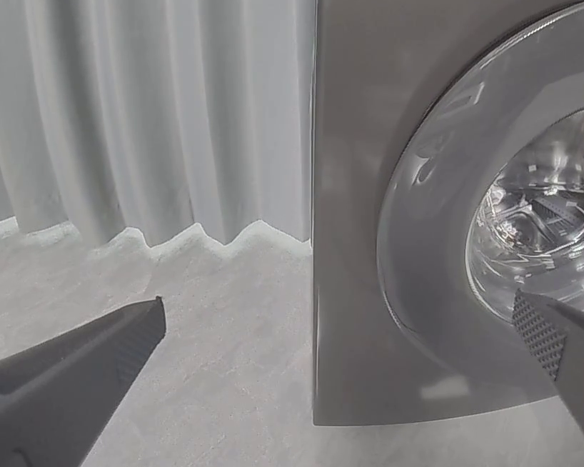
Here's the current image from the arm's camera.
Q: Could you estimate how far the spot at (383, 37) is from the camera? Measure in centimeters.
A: 25.8 cm
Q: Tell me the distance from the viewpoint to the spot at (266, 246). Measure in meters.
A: 1.068 m
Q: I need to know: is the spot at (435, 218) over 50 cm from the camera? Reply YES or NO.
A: NO
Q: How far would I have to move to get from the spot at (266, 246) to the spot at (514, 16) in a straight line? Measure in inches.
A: 35.2 in
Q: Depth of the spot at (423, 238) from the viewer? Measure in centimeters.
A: 34.7 cm
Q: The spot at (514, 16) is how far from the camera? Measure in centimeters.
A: 23.4 cm
